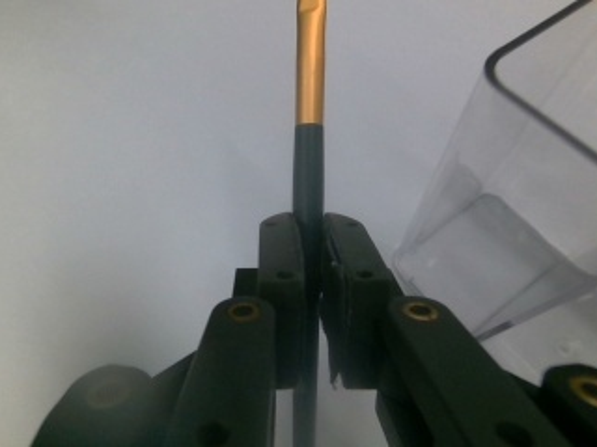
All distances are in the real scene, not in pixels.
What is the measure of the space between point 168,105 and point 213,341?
7.06 inches

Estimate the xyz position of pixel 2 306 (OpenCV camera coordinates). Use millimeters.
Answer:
(-127, 36, 164)

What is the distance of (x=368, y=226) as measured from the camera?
17.7 cm

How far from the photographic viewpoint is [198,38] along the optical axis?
0.23 metres

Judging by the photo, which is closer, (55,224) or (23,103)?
(55,224)

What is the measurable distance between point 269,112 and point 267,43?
0.166ft

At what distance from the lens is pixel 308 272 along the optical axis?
92 millimetres

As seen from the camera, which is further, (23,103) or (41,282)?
(23,103)

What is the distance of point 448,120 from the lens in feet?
0.66

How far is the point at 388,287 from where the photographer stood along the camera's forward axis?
0.249ft

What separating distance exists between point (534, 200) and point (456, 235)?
8.8cm

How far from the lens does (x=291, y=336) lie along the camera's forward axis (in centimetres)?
7.6

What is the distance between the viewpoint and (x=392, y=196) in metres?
0.18

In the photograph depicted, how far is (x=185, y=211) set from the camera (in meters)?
0.18

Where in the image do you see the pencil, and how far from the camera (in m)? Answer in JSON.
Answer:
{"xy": [308, 95], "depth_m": 0.090}

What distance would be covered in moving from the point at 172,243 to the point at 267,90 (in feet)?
0.32

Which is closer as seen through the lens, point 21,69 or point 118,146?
point 118,146

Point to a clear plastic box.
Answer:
(553, 187)

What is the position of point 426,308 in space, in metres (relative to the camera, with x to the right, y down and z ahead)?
(0.022, 0.015, 0.072)
